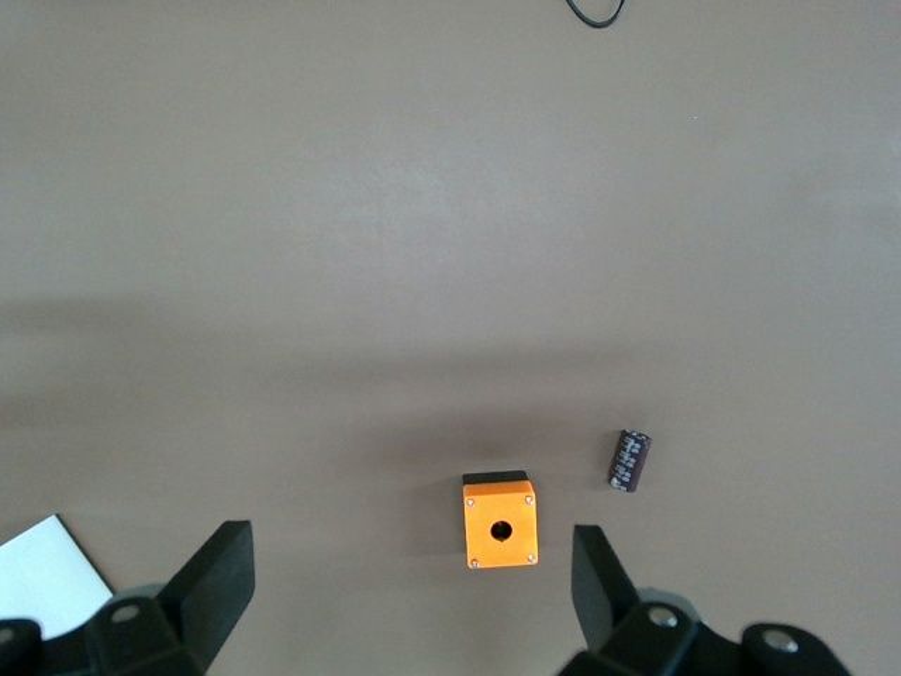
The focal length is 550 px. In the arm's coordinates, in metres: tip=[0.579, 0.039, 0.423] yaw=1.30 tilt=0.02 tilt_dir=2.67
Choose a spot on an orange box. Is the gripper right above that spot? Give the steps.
Orange box: pixel (499, 499)
Where the gripper would land: (438, 356)
Error right in the image ≈ 0.059 m
Error up in the image ≈ -0.138 m
Image right, in the arm's axes = (cos(yaw), sin(yaw)) = (cos(1.30), sin(1.30)) = (0.267, 0.964)
Image up, in the arm's axes = (-sin(yaw), cos(yaw)) = (-0.964, 0.267)
Move = error right × image right + error up × image up = 0.059 × (0.267, 0.964) + (-0.138) × (-0.964, 0.267) = (0.149, 0.020) m
Target = tip + move = (0.579, 0.039) + (0.149, 0.020) = (0.728, 0.059) m
Distance to move = √(0.149² + 0.020²) = 0.150 m
Lined up (within 0.02 m)? 0.150 ≥ 0.02, so no
